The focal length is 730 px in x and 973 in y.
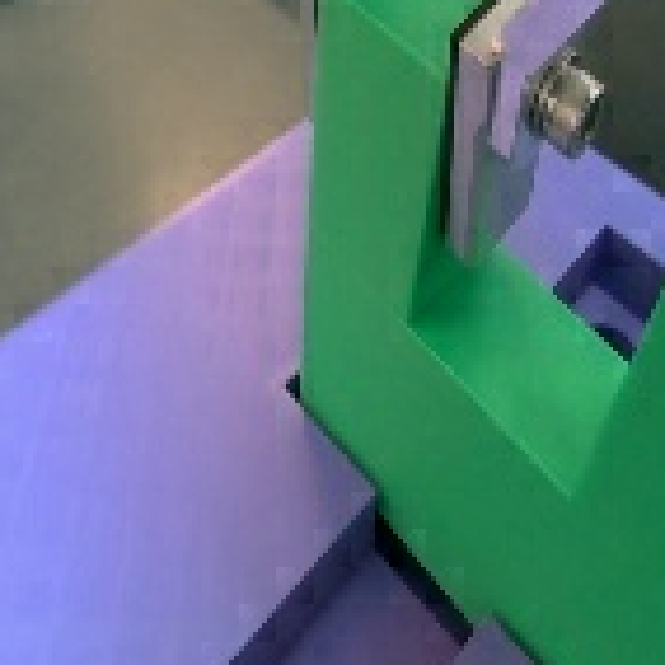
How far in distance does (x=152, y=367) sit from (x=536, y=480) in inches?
4.21

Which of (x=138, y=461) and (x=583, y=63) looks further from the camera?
(x=583, y=63)

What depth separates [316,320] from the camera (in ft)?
0.572

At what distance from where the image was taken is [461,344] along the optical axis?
0.484ft

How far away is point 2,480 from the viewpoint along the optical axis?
0.180 m

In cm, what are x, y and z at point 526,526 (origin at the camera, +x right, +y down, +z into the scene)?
(3.9, 2.9, 14.6)

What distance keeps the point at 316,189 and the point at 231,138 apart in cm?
19.7

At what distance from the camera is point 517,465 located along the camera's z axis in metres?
0.141

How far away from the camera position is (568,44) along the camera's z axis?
0.106 m

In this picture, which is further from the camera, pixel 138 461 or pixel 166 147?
pixel 166 147

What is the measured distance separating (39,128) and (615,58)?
0.263m

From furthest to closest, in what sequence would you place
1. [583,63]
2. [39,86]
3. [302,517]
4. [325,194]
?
[39,86] > [583,63] > [302,517] > [325,194]

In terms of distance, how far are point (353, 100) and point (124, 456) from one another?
0.093 metres

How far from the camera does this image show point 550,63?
0.106 m

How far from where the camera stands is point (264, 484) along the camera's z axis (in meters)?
0.180

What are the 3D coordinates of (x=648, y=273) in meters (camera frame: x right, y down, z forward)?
(0.100, -0.014, 0.224)

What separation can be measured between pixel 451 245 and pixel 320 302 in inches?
1.59

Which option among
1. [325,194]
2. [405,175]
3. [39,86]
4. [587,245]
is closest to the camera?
[405,175]

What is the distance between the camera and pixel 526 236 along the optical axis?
0.226 metres

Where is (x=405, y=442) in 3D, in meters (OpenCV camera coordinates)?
(0.017, 0.019, 0.166)

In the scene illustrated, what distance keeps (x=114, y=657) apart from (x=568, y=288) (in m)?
0.150

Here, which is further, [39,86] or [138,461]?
[39,86]

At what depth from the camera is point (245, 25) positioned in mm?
389
